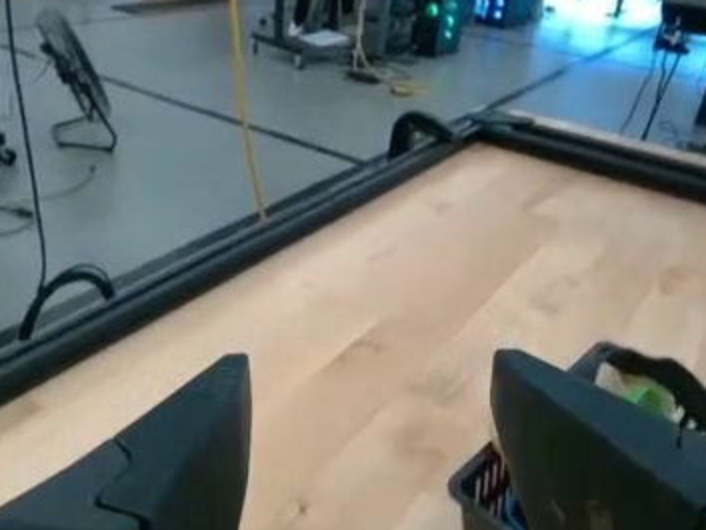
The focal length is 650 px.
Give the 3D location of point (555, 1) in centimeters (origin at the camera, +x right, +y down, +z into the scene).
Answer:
(162.7, -214.5, 534.6)

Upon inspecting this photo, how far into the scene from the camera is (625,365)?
320mm

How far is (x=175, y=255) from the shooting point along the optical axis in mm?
2101

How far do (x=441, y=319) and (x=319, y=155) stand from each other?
8.707 ft

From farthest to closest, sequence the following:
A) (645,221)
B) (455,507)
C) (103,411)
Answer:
(645,221)
(103,411)
(455,507)

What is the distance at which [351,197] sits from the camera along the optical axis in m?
0.584

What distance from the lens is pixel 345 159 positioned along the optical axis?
3015 mm

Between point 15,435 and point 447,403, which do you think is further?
point 447,403

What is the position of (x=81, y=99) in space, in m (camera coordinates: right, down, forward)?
(-1.277, -0.777, 2.934)

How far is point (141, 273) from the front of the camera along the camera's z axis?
1981 mm

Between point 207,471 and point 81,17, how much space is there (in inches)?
220.49

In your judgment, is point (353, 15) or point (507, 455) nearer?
point (507, 455)

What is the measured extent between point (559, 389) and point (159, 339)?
0.339 m

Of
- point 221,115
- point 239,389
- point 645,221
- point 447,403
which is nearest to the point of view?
point 239,389

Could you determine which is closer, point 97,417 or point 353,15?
point 97,417

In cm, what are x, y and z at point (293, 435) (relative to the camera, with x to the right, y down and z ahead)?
(-3.2, 8.8, 33.5)

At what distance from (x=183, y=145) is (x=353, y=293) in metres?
2.693

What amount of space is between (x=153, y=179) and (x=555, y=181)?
220.4 centimetres

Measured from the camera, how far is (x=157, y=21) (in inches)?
197.83

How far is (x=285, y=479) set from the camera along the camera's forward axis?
0.309 m

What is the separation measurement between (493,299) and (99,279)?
1250 millimetres

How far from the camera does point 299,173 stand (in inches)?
110.90

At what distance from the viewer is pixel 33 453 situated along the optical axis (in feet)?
0.989
